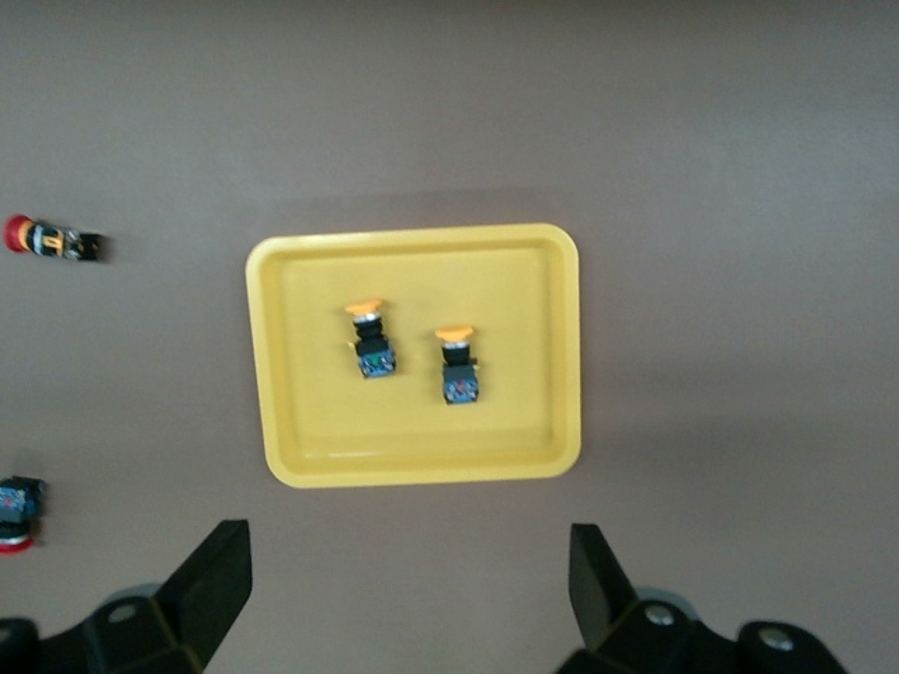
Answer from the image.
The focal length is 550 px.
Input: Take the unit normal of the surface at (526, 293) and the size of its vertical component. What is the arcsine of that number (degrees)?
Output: 89
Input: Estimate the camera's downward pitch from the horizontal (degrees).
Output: 81
